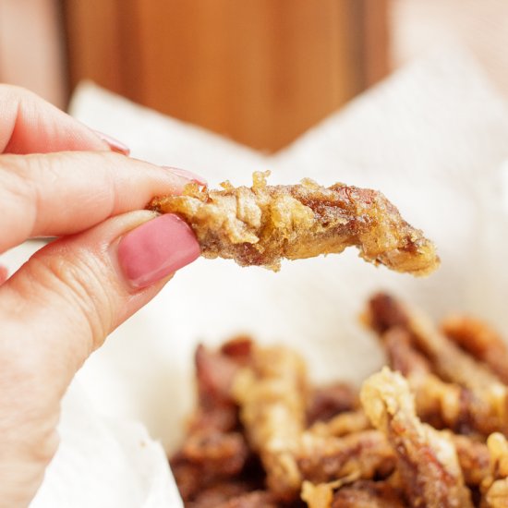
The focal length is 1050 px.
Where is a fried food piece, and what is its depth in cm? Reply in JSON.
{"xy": [299, 224], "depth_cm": 21.7}
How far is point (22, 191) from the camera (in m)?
0.187
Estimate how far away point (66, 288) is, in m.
0.195
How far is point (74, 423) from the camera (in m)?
0.260
